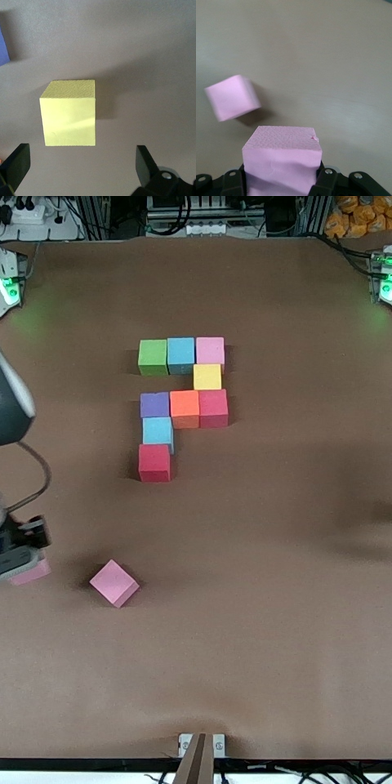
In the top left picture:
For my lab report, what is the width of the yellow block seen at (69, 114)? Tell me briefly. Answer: The yellow block seen at (69, 114) measures 6.0 cm across.
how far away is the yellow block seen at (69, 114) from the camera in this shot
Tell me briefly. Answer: The estimated depth of the yellow block seen at (69, 114) from the camera is 20.0 cm.
